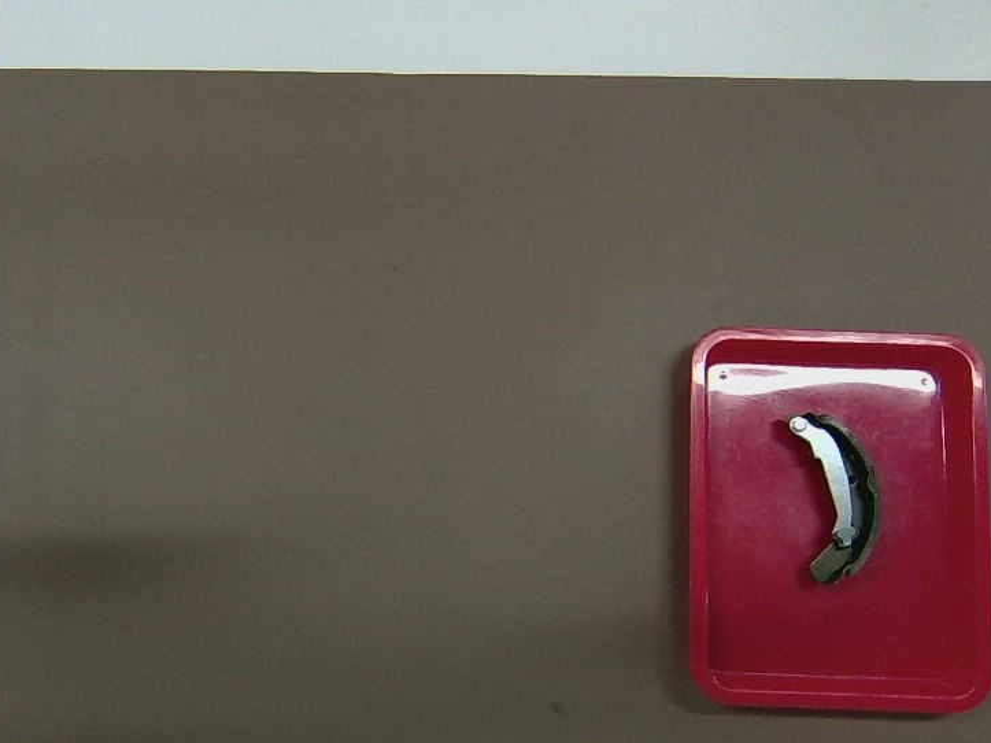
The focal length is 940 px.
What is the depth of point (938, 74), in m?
0.90
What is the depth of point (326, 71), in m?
0.90
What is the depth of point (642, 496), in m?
0.85
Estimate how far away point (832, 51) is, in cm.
90.6
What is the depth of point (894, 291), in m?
0.88
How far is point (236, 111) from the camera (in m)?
0.89
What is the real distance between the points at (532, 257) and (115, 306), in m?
0.39
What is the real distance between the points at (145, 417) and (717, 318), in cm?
53.8
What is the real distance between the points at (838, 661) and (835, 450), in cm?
18.8
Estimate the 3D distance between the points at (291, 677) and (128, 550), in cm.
18.7
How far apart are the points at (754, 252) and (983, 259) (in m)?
0.21
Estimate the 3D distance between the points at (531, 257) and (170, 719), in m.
0.54
